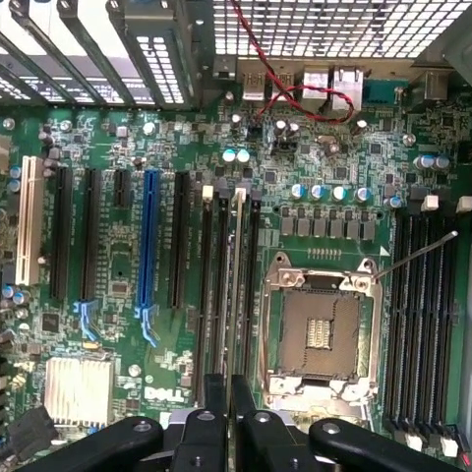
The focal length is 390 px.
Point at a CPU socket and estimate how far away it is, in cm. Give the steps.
Position in the image: (318, 329)
Endpoints: (260, 337), (378, 343)
Span in pixels = √((378 - 260)² + (343 - 337)²) = 118 px
True span ≈ 7.7 cm
Depth = focal length × true span / span in pixels = 390 × 7.7 / 118 = 25.4 cm
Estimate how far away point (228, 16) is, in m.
0.183
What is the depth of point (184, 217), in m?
0.255
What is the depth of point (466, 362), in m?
0.243
